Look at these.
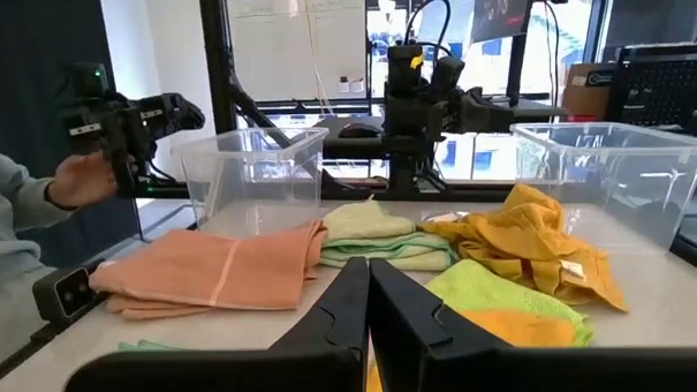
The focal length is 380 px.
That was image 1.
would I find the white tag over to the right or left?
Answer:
right
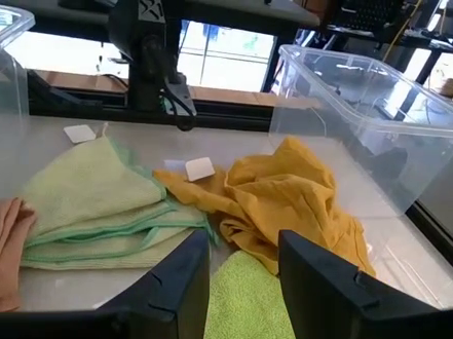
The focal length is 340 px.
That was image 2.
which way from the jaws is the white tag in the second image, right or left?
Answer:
left
